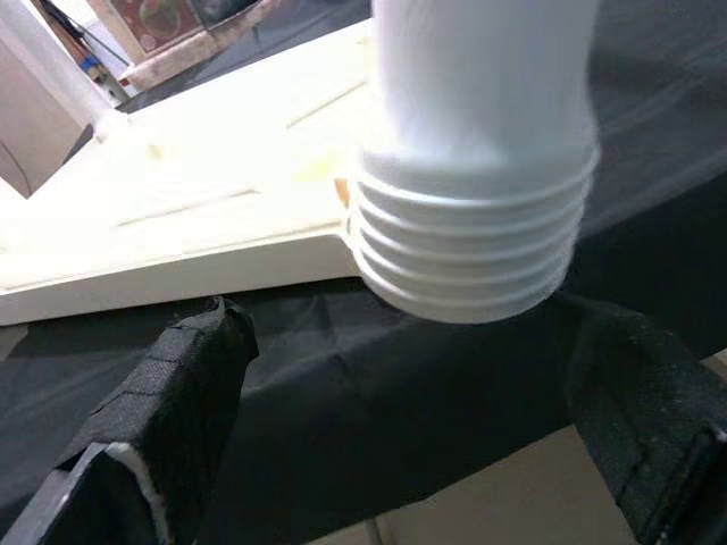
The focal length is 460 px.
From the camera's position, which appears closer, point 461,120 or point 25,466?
point 461,120

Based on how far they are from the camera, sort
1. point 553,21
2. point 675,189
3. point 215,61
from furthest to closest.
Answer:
point 215,61
point 675,189
point 553,21

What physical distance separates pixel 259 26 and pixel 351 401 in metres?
0.83

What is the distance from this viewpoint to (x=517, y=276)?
0.270 ft

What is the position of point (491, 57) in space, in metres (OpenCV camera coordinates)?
(0.017, -0.029, 0.062)

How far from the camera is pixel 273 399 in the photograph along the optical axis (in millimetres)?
205

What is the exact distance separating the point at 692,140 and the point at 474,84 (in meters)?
0.20

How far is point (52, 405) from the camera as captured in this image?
25.1 centimetres

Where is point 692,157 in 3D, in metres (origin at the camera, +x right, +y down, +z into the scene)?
(0.139, -0.049, 0.196)

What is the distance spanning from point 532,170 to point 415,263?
0.92 inches

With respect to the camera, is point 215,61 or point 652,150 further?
point 215,61

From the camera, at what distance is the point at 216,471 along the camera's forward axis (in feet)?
0.27

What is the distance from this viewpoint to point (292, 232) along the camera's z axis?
0.22m

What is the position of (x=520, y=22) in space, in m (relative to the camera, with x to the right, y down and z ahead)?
(0.020, -0.032, 0.060)

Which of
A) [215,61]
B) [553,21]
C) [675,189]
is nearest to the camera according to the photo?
[553,21]

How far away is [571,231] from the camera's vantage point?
3.32 inches

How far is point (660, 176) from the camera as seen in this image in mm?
195

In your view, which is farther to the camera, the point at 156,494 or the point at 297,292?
the point at 297,292

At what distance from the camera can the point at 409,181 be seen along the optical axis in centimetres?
7.0

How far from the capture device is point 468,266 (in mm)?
77

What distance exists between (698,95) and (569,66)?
23.0 centimetres

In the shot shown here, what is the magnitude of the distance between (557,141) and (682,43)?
303 mm

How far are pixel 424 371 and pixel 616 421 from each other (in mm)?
128
